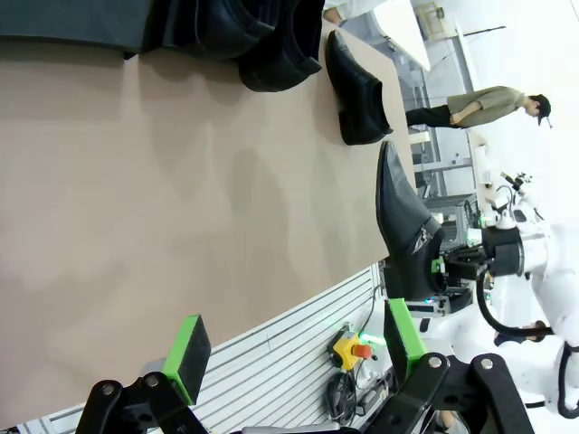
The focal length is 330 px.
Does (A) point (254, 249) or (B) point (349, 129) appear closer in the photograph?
(A) point (254, 249)

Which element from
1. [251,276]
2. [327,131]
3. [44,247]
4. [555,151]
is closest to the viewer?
[44,247]

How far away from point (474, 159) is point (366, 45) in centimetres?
163.1

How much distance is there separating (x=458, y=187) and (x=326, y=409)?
3.604 metres

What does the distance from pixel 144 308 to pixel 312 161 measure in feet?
1.290

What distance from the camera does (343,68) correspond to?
64.3 centimetres

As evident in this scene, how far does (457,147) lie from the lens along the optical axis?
365.5 cm

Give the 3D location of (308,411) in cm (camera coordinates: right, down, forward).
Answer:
(4.6, 49.8, 76.7)

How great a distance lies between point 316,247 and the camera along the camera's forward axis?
60.0 cm

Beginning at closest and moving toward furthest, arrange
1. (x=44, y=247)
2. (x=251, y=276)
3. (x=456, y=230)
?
1. (x=44, y=247)
2. (x=251, y=276)
3. (x=456, y=230)

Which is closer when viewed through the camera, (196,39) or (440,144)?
(196,39)

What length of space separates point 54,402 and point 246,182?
1.282 ft

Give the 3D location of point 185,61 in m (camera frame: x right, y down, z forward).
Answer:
(-0.145, -0.219, 0.398)

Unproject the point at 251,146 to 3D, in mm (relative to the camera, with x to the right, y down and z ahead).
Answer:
(-59, -116, 489)

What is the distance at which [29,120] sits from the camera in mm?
249

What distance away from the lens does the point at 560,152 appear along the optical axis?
271.9cm

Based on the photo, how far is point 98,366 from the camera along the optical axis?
0.295 meters

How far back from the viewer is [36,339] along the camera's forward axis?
0.808ft

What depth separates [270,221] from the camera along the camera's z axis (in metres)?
0.513

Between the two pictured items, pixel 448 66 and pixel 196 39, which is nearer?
pixel 196 39

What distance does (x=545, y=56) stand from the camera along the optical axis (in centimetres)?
264.0

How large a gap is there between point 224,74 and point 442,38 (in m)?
4.260

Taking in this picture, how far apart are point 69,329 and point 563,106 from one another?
4285 millimetres
